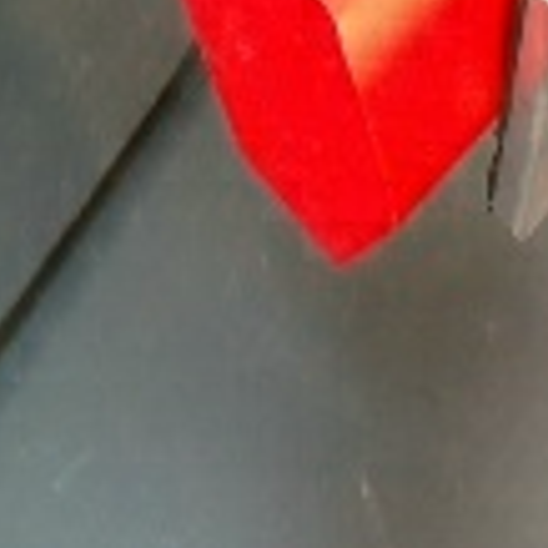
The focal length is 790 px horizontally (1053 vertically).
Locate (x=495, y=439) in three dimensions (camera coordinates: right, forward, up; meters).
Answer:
(0.051, 0.178, -0.029)

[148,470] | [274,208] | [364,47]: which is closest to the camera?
[364,47]

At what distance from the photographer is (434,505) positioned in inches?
6.80

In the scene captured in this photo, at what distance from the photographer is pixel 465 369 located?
185 millimetres

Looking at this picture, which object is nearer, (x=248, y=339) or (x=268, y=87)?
(x=268, y=87)

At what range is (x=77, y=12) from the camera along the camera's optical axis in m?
0.205

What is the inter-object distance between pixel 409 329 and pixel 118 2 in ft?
0.328

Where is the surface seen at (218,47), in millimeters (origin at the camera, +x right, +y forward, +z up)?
(-9, 133, 29)

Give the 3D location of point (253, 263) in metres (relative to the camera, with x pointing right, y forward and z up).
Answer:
(-0.005, 0.203, 0.002)

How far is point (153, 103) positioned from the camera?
0.712 feet

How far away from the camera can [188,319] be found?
198mm

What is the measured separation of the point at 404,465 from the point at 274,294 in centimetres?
4.6

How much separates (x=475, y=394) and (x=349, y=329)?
1.28 inches

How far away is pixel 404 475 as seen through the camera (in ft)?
0.579

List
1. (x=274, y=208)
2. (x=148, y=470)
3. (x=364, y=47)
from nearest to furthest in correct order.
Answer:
(x=364, y=47)
(x=148, y=470)
(x=274, y=208)

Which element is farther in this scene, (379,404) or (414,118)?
(379,404)

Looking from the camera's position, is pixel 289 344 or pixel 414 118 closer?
pixel 414 118

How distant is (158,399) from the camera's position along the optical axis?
0.190 m

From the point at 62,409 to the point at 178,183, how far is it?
0.054 metres

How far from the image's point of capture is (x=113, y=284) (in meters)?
0.204

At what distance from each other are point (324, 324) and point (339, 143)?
0.079 m

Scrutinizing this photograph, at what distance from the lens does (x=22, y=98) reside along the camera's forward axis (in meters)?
0.196

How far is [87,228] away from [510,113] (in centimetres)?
12.4
